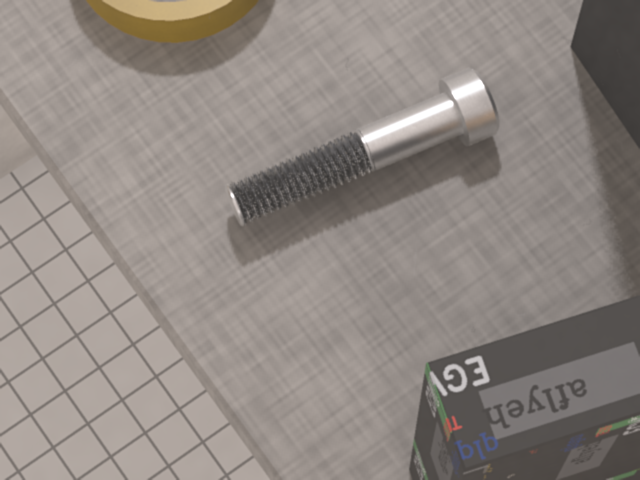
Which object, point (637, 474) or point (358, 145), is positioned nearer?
point (637, 474)

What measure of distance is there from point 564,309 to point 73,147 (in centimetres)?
22.3

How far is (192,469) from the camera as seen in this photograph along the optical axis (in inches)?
68.21

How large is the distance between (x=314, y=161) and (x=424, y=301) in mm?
75

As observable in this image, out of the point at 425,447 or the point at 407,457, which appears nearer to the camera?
the point at 425,447

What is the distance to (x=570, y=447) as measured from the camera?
653mm

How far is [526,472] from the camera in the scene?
2.205 ft

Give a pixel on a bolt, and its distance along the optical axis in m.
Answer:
[372, 147], 0.828 m

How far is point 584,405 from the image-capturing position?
2.088ft

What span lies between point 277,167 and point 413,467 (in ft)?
0.457

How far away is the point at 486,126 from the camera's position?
2.732 ft

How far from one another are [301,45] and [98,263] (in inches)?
37.32

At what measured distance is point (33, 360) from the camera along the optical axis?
1765 millimetres

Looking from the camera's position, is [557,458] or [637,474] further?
[637,474]

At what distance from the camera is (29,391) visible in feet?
5.760

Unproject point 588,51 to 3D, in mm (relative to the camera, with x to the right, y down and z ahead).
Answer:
(116, -81, 849)

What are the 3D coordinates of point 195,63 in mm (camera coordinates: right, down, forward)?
(-55, -78, 868)

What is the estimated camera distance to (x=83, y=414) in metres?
1.749
